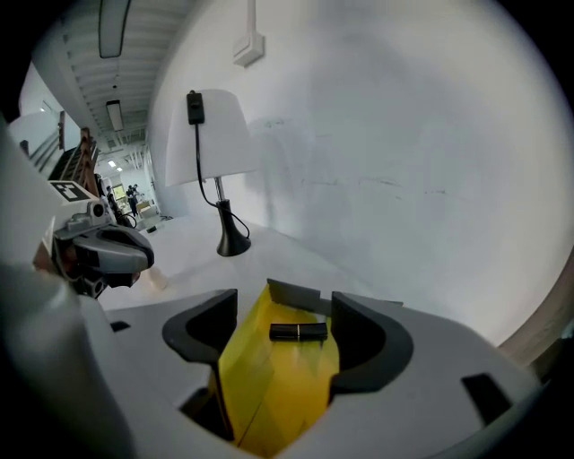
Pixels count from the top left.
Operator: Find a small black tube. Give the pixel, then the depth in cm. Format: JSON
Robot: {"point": [299, 331], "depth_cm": 14.9}
